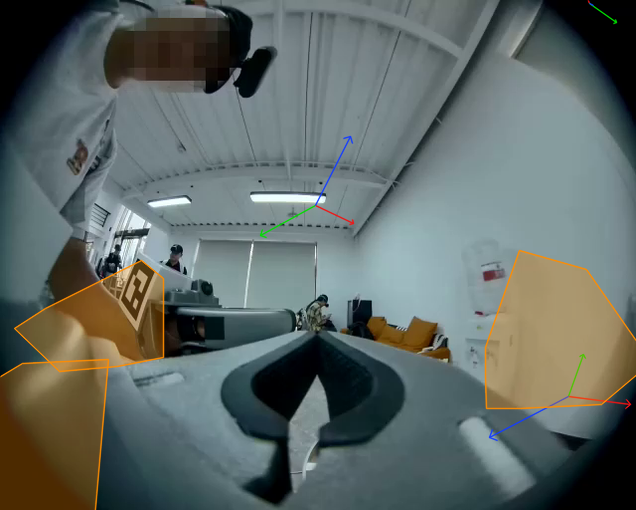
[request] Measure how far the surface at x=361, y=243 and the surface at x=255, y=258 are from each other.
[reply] 2.77 m
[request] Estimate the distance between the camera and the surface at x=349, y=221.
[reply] 3.72 m
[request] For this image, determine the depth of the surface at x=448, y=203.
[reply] 1.18 m
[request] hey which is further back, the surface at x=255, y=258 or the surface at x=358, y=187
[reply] The surface at x=255, y=258
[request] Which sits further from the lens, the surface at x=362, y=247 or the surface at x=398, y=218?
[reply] The surface at x=362, y=247
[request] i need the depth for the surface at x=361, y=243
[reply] 3.74 m
